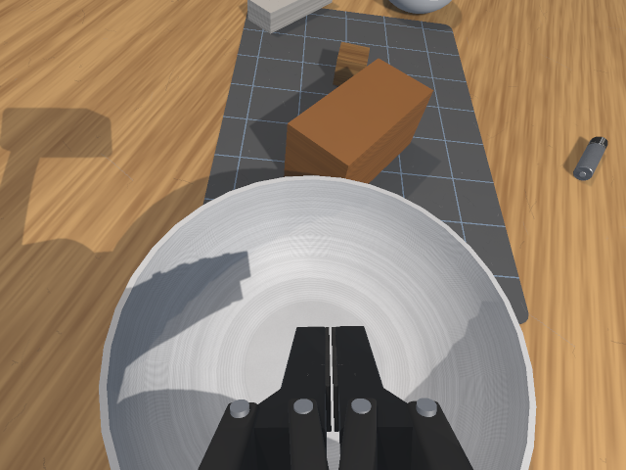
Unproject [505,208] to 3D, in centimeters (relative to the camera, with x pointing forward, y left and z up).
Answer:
(31.1, -15.4, 2.2)

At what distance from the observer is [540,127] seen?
1.208ft

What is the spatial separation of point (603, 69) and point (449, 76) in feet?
0.633

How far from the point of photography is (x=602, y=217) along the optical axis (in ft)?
1.039

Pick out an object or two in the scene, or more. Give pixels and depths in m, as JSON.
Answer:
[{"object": "cube", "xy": [349, 62], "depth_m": 0.344}, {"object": "battery", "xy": [590, 159], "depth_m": 0.332}, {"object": "block", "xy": [357, 125], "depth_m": 0.260}, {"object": "bowl", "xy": [310, 272], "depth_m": 0.251}]

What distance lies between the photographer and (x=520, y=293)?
0.270 meters

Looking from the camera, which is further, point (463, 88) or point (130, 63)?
point (463, 88)

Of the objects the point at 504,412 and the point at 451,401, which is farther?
the point at 451,401

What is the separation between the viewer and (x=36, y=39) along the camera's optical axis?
35.6 centimetres

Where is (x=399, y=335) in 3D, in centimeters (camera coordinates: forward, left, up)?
(23.7, -5.3, -6.1)

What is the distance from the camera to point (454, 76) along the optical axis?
394mm

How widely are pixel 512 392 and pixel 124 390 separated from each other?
17.9 centimetres

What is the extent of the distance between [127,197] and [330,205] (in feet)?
0.486

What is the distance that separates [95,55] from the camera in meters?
0.354

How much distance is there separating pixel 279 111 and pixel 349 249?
0.157m

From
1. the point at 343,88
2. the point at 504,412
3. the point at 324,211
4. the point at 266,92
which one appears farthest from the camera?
the point at 266,92

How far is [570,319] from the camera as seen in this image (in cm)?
26.5

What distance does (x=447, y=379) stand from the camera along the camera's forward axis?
0.214 metres
